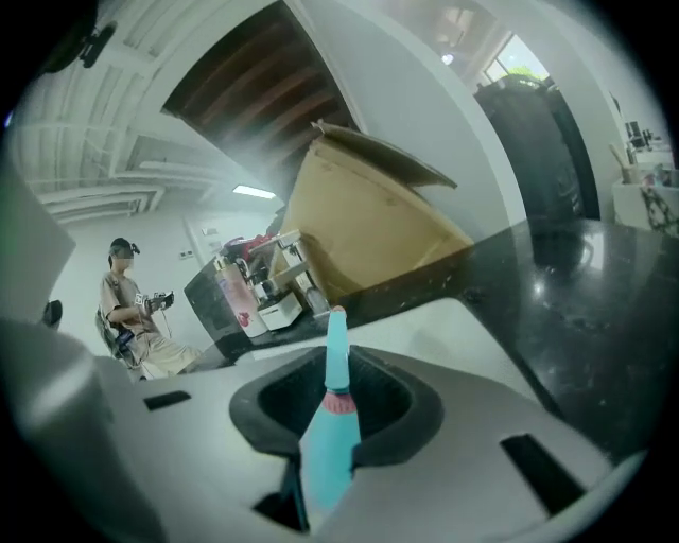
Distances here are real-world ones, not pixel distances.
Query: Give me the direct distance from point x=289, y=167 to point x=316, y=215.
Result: 1.912 m
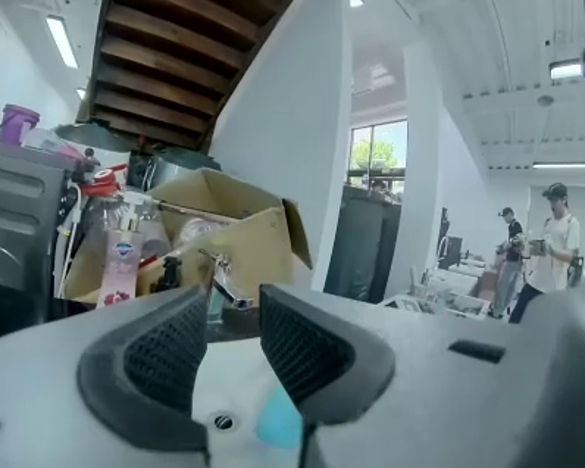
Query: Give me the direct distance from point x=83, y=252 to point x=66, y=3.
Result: 2.514 m
